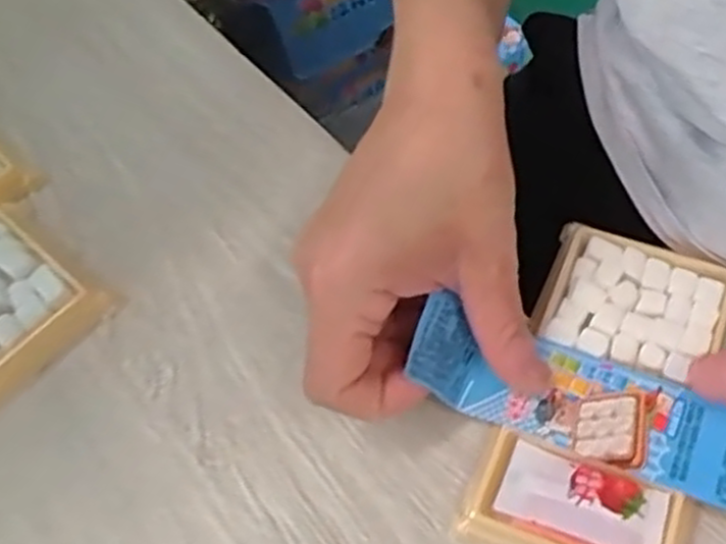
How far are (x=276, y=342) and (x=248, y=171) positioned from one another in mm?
94

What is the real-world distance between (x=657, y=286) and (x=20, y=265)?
0.875ft

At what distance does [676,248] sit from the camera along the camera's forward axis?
30.7 cm

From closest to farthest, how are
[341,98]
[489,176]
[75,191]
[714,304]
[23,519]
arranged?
[489,176] < [714,304] < [23,519] < [75,191] < [341,98]

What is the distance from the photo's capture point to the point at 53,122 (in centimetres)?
40.7

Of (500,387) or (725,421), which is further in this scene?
(500,387)

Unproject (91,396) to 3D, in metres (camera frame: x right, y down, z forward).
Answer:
(-0.102, 0.047, 0.335)

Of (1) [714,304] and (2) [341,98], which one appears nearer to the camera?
(1) [714,304]

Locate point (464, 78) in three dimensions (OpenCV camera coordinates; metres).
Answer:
(0.037, -0.069, 0.268)

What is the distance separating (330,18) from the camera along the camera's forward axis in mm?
642

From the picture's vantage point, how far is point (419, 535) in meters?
0.282

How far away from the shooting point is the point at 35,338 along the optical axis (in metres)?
0.338

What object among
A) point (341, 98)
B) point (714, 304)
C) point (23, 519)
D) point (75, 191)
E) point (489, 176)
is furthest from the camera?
point (341, 98)

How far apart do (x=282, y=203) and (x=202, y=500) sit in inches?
5.11

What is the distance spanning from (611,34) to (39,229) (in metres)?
0.272

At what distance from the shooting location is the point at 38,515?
0.317 meters

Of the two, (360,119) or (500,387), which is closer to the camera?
(500,387)

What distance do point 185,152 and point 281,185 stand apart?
0.056m

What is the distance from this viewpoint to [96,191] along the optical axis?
0.387m

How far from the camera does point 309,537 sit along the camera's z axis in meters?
0.292

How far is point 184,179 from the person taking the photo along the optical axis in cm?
38.2

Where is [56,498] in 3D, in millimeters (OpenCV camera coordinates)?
(-108, 81, 319)

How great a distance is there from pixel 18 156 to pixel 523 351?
26.0 cm
